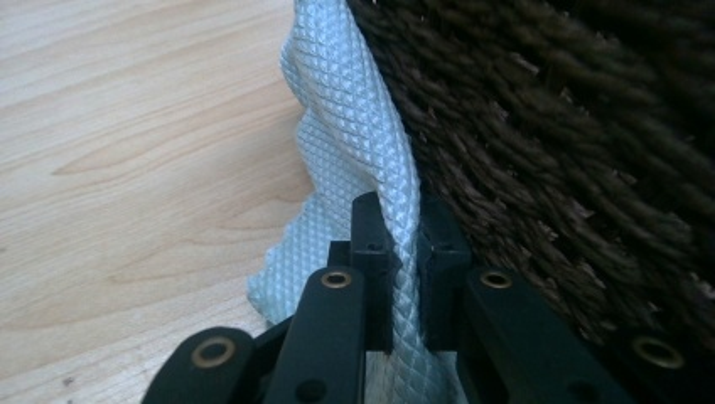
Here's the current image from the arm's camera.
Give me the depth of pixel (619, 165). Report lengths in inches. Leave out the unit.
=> 2.6
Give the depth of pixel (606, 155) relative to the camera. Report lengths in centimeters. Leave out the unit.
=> 6.8
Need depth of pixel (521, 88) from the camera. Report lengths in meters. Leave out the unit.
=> 0.078
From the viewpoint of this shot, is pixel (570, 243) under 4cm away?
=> no
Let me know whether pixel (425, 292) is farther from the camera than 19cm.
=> no
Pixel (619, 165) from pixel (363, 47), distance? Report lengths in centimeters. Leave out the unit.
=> 6.6
